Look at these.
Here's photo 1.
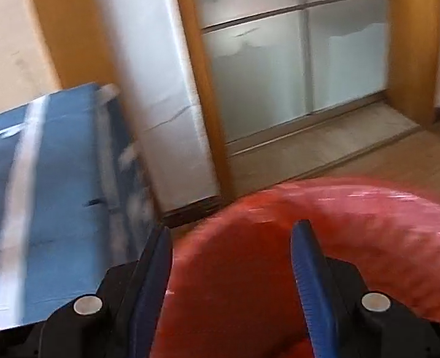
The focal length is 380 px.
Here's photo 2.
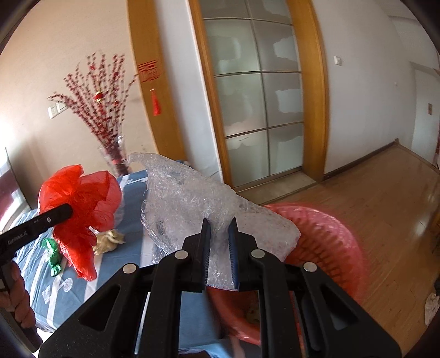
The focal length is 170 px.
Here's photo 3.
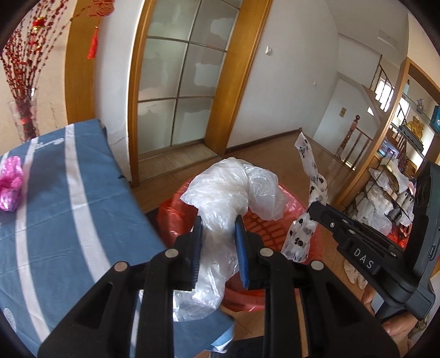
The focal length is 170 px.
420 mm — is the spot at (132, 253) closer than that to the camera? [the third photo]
yes
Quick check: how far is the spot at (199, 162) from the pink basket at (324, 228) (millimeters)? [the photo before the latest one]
887 mm
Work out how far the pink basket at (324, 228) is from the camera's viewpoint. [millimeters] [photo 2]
294 mm
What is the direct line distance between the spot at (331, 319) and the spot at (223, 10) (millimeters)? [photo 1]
1322 mm
